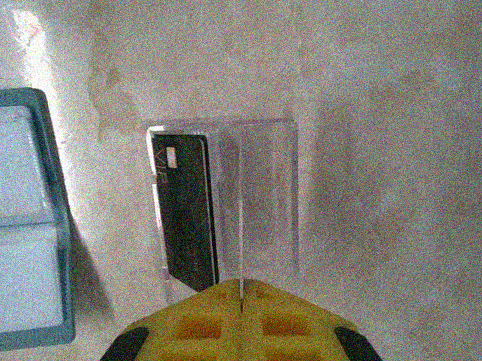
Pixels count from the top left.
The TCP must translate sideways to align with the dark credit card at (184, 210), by 0.030 meters to the left.
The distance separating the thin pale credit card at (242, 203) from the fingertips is 0.099 meters.
